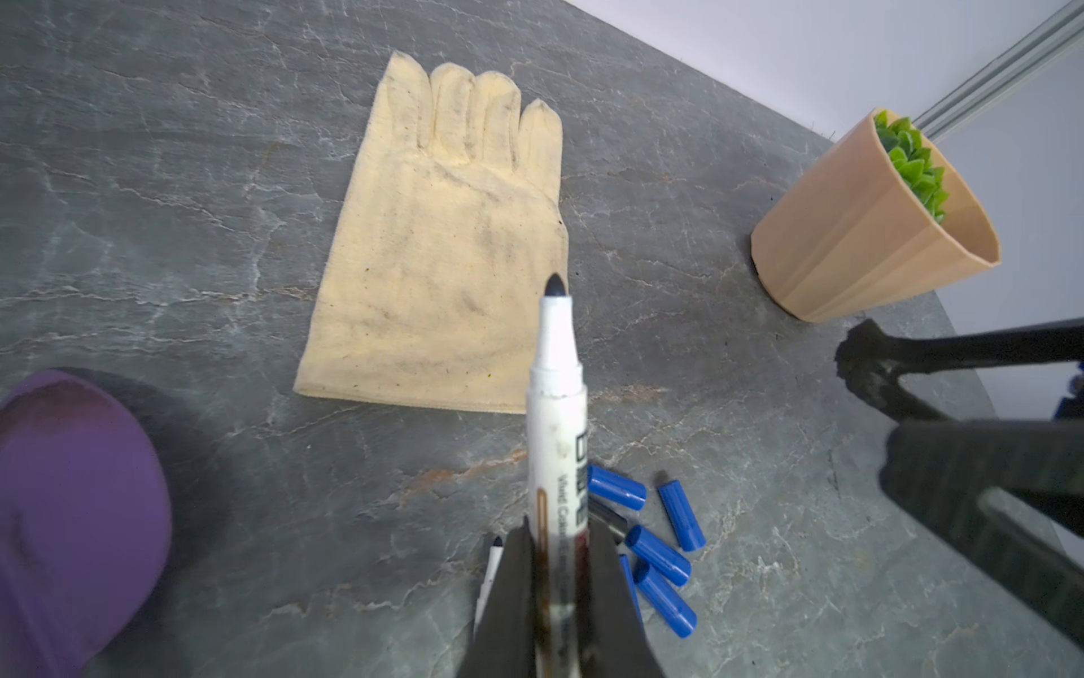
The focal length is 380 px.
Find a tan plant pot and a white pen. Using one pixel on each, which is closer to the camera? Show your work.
Tan plant pot: at (852, 248), depth ≈ 28.1 cm
White pen: at (555, 391), depth ≈ 7.8 cm
Depths: 7.8 < 28.1
Closer: white pen
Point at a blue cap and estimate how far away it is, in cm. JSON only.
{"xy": [686, 528], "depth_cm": 21.5}
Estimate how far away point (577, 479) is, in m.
0.08
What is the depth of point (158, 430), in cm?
15.0
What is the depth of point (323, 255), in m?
0.20
